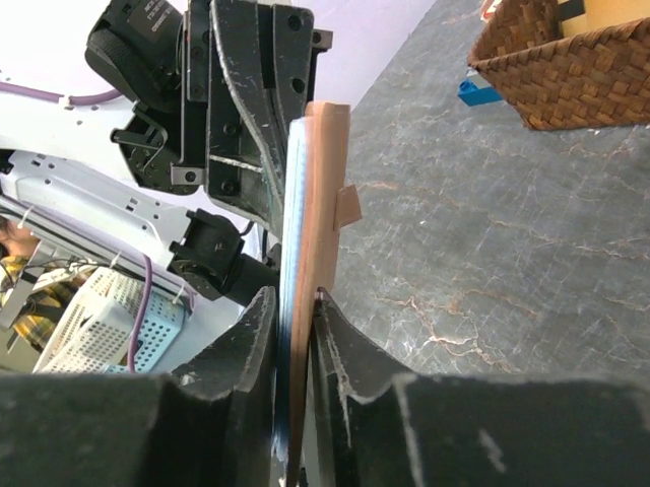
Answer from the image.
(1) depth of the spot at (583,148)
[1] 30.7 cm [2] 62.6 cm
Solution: 1
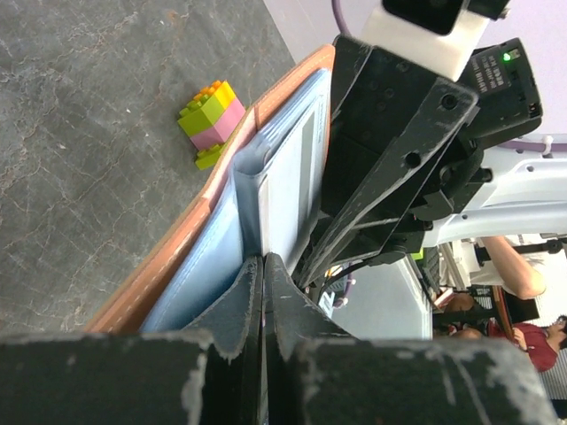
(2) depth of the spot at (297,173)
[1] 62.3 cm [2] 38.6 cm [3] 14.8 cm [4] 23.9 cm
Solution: 3
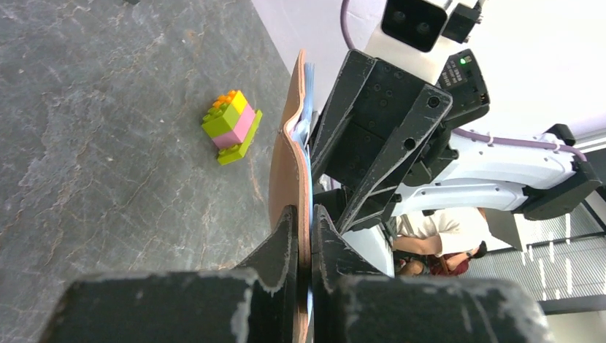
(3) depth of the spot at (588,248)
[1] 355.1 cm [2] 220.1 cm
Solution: 1
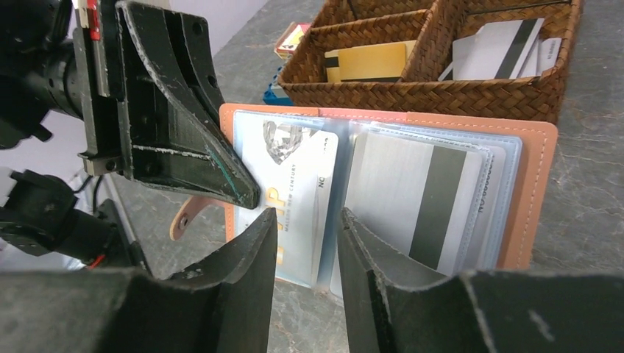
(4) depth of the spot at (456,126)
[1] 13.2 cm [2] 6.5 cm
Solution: 1
